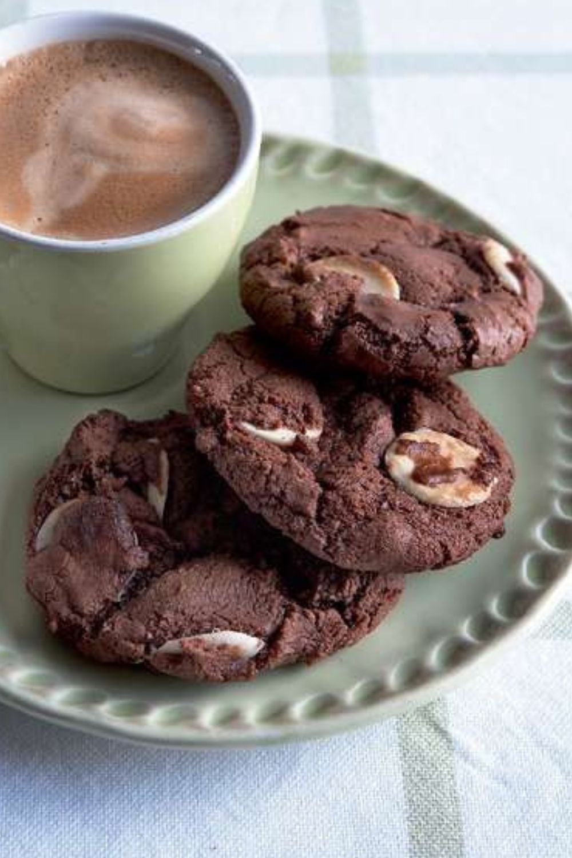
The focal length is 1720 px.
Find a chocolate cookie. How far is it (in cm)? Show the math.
Location: (181, 563)
Opposite edges: (34, 496), (350, 643)
Size in the image = sqrt((350 - 34)**2 + (643 - 496)**2) = 349 px
Physical size ~ 7.1 cm
Distance = focal length * physical size / size in the image = 1720 * 7.1 / 349 = 35.0 cm
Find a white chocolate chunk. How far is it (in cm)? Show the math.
Location: (443, 463)
Opposite edges: (388, 446), (489, 493)
Size in the image = sqrt((489 - 388)**2 + (493 - 446)**2) = 111 px
Physical size ~ 2.4 cm
Distance = focal length * physical size / size in the image = 1720 * 2.4 / 111 = 37.2 cm
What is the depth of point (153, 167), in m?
0.390
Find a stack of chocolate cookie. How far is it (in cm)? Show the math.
Location: (292, 456)
Opposite edges: (87, 653), (515, 254)
Size in the image = sqrt((515 - 87)**2 + (653 - 254)**2) = 585 px
Physical size ~ 12.3 cm
Distance = focal length * physical size / size in the image = 1720 * 12.3 / 585 = 36.2 cm
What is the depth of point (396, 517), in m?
0.348
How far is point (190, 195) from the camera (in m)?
0.385
